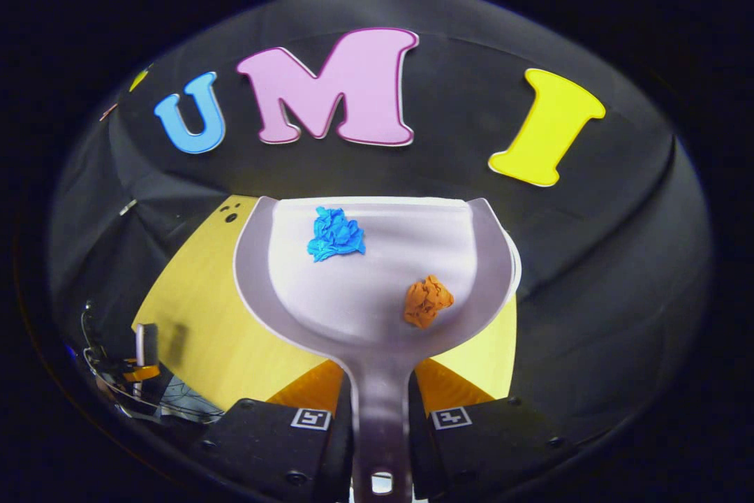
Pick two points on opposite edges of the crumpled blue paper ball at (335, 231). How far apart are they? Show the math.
Real size ≈ 3.9 cm
Endpoints: (313, 234), (362, 229)
Apparent size = √((362 - 313)² + (234 - 229)²) = 49 px
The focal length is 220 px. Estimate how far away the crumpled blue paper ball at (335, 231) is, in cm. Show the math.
Distance from the camera = focal length · real size / apparent size = 220 · 3.9 / 49 = 17.5 cm
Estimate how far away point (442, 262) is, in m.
0.16
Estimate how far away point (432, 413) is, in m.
0.06
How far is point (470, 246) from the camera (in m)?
0.17
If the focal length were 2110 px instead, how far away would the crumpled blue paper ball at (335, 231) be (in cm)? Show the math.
Distance from the camera = focal length · real size / apparent size = 2110 · 3.9 / 49 = 167.9 cm
